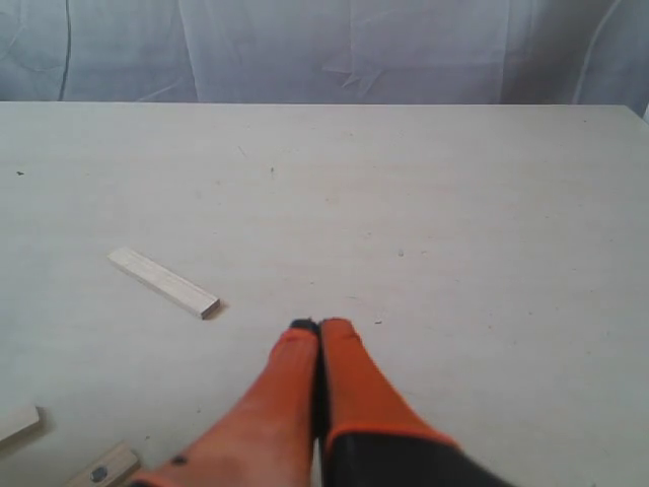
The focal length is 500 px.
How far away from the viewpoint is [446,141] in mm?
588

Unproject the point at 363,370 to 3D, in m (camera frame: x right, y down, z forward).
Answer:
(0.007, 0.027, 0.091)

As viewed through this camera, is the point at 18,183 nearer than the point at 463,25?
Yes

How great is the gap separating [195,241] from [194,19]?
46.4cm

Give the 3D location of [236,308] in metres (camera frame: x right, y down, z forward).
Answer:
(-0.064, 0.063, 0.369)

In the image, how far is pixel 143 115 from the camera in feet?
2.184

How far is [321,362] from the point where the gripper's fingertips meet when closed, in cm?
2.3

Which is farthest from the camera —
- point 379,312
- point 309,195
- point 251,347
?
point 309,195

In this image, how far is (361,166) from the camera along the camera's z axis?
0.541 meters

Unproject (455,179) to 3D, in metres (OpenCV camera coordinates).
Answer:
(0.137, -0.046, 0.516)

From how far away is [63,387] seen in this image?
31.7cm

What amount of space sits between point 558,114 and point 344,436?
669mm

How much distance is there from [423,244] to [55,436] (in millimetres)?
296

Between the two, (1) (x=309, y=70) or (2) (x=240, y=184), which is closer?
(2) (x=240, y=184)

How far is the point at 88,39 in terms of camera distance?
79.2 centimetres

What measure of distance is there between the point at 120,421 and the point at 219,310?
99 mm

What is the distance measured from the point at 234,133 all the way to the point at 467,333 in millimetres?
389

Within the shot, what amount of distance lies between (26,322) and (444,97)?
2.160ft

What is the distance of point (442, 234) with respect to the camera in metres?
0.439

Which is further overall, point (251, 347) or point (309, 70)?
point (309, 70)

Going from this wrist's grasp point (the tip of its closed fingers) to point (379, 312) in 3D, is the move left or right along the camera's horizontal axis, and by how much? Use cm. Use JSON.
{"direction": "right", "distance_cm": 4.2}

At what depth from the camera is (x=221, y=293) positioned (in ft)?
1.257

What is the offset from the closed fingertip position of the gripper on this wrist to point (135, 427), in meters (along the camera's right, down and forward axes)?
(-0.109, 0.087, 0.173)

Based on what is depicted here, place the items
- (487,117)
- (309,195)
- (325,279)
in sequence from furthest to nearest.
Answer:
(487,117) > (309,195) > (325,279)

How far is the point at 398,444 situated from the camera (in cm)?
6.9

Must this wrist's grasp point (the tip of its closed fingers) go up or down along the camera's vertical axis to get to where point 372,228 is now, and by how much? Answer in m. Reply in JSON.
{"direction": "up", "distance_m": 0.027}

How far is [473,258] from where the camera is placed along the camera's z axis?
0.412 m
